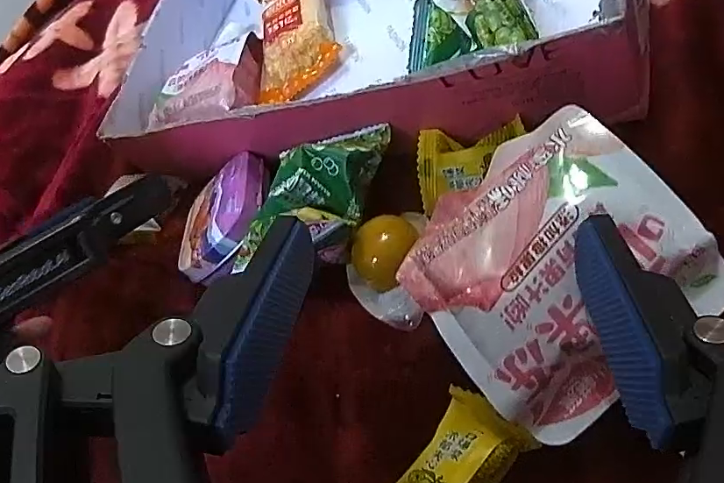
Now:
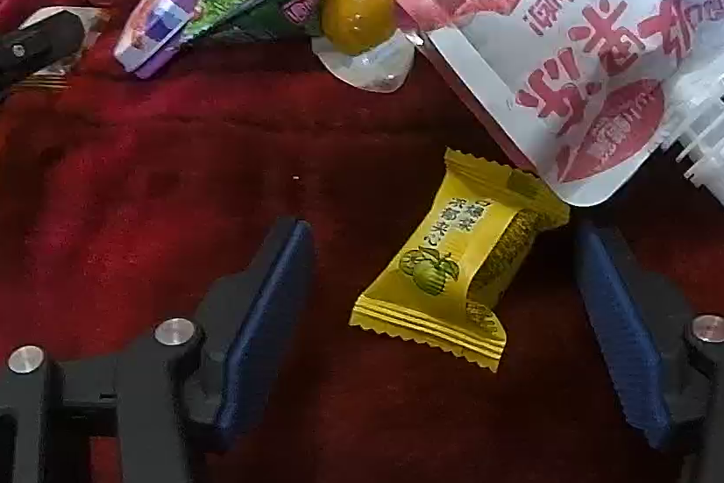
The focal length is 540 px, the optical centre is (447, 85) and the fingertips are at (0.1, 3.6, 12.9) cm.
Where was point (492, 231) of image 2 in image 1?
[475, 460]
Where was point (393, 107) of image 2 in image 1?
[410, 345]
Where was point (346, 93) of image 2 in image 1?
[374, 327]
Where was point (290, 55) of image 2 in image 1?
[329, 284]
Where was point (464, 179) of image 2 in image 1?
[465, 406]
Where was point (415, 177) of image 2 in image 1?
[427, 404]
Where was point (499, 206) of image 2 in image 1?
[485, 437]
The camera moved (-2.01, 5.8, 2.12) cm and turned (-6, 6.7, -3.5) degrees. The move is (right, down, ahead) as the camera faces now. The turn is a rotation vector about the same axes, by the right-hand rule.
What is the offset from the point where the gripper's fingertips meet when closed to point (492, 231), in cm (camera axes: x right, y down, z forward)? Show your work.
Same point in image 1: (475, 460)
Lens distortion: too large to triangulate
Estimated depth ≈ 10.6 cm
Right of the camera = (x - centre x) * depth / focal length = (492 - 447) * 10.6 / 540 = 0.9 cm
Down from the camera = (y - centre y) * depth / focal length = (231 - 85) * 10.6 / 540 = 2.9 cm
Offset = (right, down, depth) - fingertips = (0.9, 2.9, 10.6) - (0.1, 3.6, 12.9) = (0.8, -0.7, -2.3) cm
If I closed now, would that point be between the fingertips? maybe
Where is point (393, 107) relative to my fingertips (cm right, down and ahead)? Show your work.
Same point in image 1: (410, 345)
Lens distortion: too large to triangulate
Estimated depth ≈ 14.1 cm
Right of the camera = (x - centre x) * depth / focal length = (393 - 447) * 14.1 / 540 = -1.4 cm
Down from the camera = (y - centre y) * depth / focal length = (107 - 85) * 14.1 / 540 = 0.6 cm
Offset = (right, down, depth) - fingertips = (-1.4, 0.6, 14.1) - (0.1, 3.6, 12.9) = (-1.5, -3.0, 1.2) cm
If I closed now, would that point be between the fingertips? no
